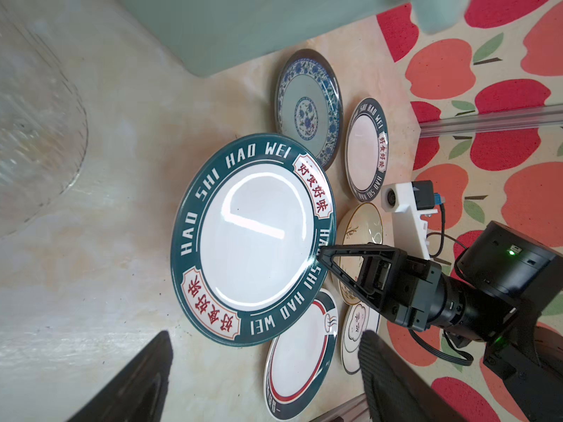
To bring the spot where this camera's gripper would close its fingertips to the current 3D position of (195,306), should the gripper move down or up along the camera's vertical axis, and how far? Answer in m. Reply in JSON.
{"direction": "down", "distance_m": 0.019}

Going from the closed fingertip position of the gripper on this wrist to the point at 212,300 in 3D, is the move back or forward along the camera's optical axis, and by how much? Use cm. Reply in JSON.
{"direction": "forward", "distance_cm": 9.7}

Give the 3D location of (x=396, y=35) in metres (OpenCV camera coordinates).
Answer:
(0.244, -0.350, 0.514)

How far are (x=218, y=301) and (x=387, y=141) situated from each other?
471mm

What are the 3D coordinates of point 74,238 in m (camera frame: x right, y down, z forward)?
(-0.149, 0.019, 0.160)

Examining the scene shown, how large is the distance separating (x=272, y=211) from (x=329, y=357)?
0.33 m

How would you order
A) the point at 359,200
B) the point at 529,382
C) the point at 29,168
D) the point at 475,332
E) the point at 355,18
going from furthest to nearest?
the point at 359,200 > the point at 475,332 > the point at 529,382 > the point at 29,168 > the point at 355,18

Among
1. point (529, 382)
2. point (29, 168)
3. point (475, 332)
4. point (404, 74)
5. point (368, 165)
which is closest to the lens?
point (29, 168)

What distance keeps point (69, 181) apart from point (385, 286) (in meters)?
0.29

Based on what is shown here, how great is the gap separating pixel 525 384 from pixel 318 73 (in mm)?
380

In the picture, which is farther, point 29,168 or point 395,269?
point 395,269

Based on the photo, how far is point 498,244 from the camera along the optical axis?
10.12 inches

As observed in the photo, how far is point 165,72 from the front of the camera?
19.3 centimetres

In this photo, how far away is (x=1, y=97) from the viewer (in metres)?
0.13

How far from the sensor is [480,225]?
63.7cm

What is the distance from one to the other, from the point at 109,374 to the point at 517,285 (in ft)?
1.24

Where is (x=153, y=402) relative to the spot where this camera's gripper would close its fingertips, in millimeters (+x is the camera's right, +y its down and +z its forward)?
(-36, 11, -16)

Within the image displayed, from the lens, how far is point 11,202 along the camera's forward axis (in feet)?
0.45

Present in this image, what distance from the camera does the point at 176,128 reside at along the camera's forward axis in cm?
20.5

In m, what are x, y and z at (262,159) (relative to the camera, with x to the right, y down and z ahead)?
(-0.017, -0.042, 0.204)

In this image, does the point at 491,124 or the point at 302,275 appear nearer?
the point at 302,275

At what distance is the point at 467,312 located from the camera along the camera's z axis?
0.870 feet

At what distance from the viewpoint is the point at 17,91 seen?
0.13 meters

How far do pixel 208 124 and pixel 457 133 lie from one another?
77.5cm

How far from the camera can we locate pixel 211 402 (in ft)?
0.88

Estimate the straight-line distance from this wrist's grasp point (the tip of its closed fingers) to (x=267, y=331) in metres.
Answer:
0.14
